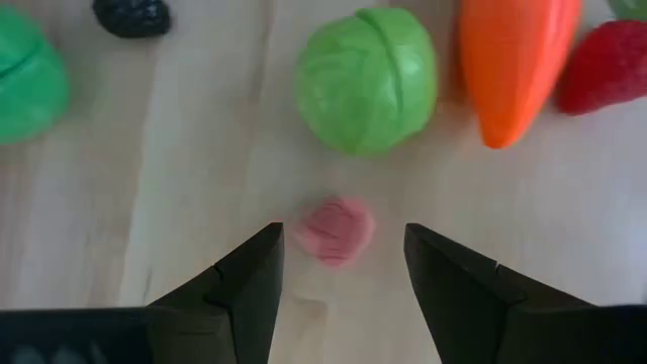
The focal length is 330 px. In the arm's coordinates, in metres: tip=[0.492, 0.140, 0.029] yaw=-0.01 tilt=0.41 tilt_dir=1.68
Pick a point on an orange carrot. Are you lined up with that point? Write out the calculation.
Orange carrot: at (516, 61)
Where the gripper would land: (352, 233)
Gap right in the picture: about 0.053 m
Gap up in the picture: about 0.059 m
Picture right, in the arm's axes = (cos(yaw), sin(yaw)) = (cos(-0.01), sin(-0.01)) = (1.000, -0.010)
Picture up, in the arm's axes = (-sin(yaw), cos(yaw)) = (0.010, 1.000)
Move = gap right * picture right + gap up * picture up = 0.053 * (1.000, -0.010) + 0.059 * (0.010, 1.000) = (0.054, 0.058) m
Target = tip + move = (0.492, 0.140) + (0.054, 0.058) = (0.546, 0.198) m
Length of the move = sqrt(0.054^2 + 0.058^2) = 0.079 m
Lined up (within 0.02 m)? 0.079 >= 0.02, so no
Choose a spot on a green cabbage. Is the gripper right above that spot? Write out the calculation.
Green cabbage: at (366, 78)
Where the gripper would land: (352, 233)
Gap right in the picture: about 0.002 m
Gap up in the picture: about 0.050 m
Picture right, in the arm's axes = (cos(yaw), sin(yaw)) = (cos(-0.01), sin(-0.01)) = (1.000, -0.010)
Picture up, in the arm's axes = (-sin(yaw), cos(yaw)) = (0.010, 1.000)
Move = gap right * picture right + gap up * picture up = 0.002 * (1.000, -0.010) + 0.050 * (0.010, 1.000) = (0.003, 0.050) m
Target = tip + move = (0.492, 0.140) + (0.003, 0.050) = (0.495, 0.190) m
Length of the move = sqrt(0.003^2 + 0.050^2) = 0.050 m
Lined up (within 0.02 m)? 0.050 >= 0.02, so no
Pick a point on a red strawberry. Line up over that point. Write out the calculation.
Red strawberry: at (607, 66)
Where the gripper would land: (352, 233)
Gap right in the picture: about 0.093 m
Gap up in the picture: about 0.063 m
Picture right, in the arm's axes = (cos(yaw), sin(yaw)) = (cos(-0.01), sin(-0.01)) = (1.000, -0.010)
Picture up, in the arm's axes = (-sin(yaw), cos(yaw)) = (0.010, 1.000)
Move = gap right * picture right + gap up * picture up = 0.093 * (1.000, -0.010) + 0.063 * (0.010, 1.000) = (0.094, 0.062) m
Target = tip + move = (0.492, 0.140) + (0.094, 0.062) = (0.586, 0.202) m
Length of the move = sqrt(0.094^2 + 0.062^2) = 0.113 m
Already lined up (within 0.02 m)? 0.113 >= 0.02, so no
